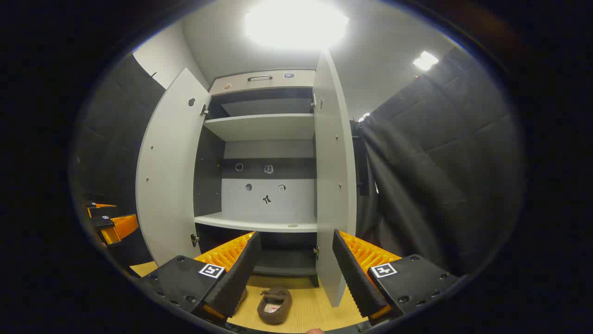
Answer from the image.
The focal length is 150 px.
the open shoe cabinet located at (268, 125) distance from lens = 23.3 in
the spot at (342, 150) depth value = 8.6 in
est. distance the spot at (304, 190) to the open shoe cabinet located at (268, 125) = 15.2 in
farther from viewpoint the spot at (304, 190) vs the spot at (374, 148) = the spot at (374, 148)
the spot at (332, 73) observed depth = 9.2 in
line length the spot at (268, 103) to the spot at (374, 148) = 36.1 in
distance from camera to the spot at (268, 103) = 25.2 in
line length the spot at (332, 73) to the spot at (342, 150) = 7.5 in
